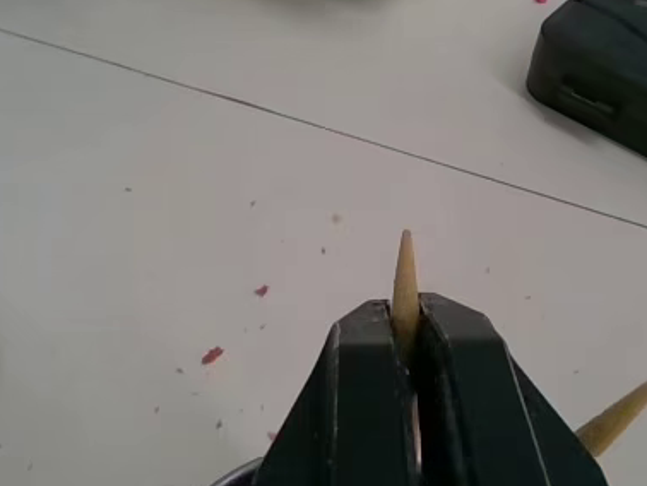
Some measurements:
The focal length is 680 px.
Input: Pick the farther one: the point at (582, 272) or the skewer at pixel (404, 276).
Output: the point at (582, 272)
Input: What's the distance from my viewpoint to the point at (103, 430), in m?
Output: 0.192 meters
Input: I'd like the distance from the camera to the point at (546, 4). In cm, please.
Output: 31.8 centimeters
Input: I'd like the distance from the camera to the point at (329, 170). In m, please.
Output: 0.257 meters
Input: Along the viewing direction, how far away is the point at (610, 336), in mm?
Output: 211 millimeters
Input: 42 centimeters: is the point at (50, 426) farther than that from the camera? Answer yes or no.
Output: no
